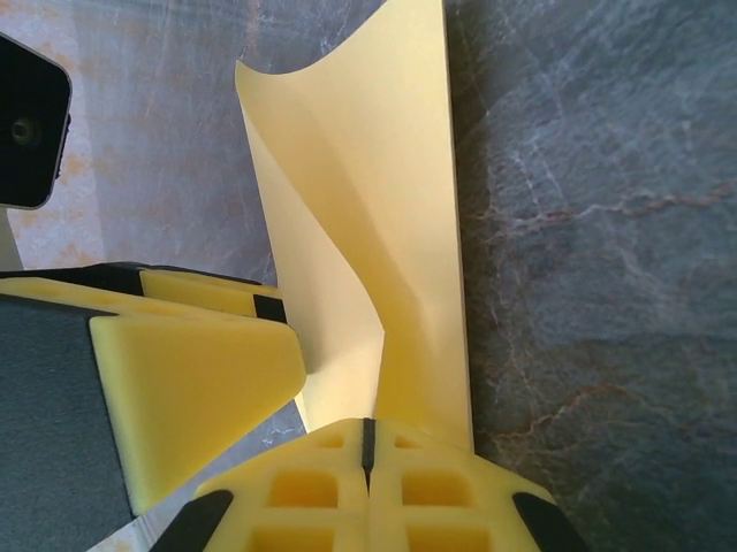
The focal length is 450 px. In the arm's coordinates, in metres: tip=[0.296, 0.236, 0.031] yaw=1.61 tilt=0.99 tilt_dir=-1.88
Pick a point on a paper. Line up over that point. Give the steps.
Paper: at (392, 207)
Spot straight below the gripper: (413, 427)
Offset right in the picture ≈ -0.008 m
Offset up in the picture ≈ 0.047 m
Picture right, in the arm's axes = (cos(yaw), sin(yaw)) = (cos(1.61), sin(1.61)) = (-0.039, 0.999)
Picture up, in the arm's axes = (-sin(yaw), cos(yaw)) = (-0.999, -0.039)
Move = offset right × picture right + offset up × picture up = -0.008 × (-0.039, 0.999) + 0.047 × (-0.999, -0.039) = (-0.047, -0.010) m
Goal = tip + move = (0.296, 0.236) + (-0.047, -0.010) = (0.249, 0.226) m
Distance to move = √((-0.047)² + (-0.010)²) = 0.048 m
Lined up to begin with (within 0.02 m)? 0.048 ≥ 0.02, so no
